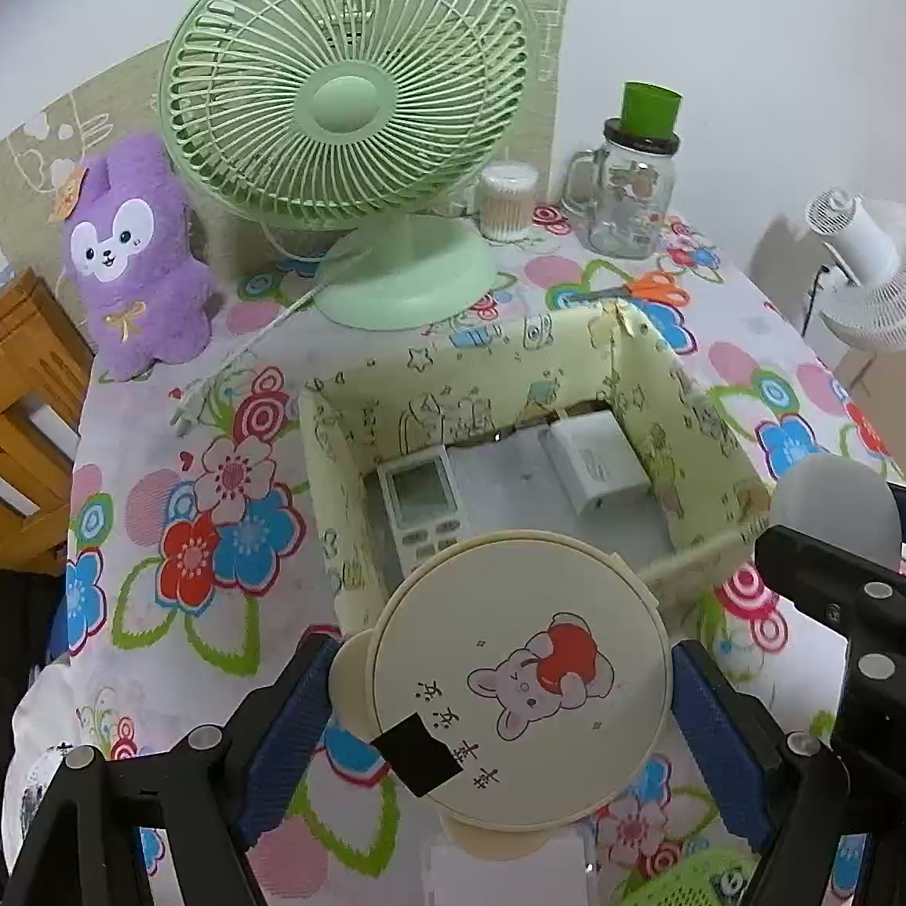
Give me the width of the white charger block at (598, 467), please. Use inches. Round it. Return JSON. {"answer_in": 2}
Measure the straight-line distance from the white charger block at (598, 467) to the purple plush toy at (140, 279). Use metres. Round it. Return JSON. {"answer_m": 0.39}
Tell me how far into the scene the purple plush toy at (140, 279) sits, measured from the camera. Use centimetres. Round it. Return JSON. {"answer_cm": 28}
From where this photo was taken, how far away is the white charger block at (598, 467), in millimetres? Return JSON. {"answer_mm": 277}
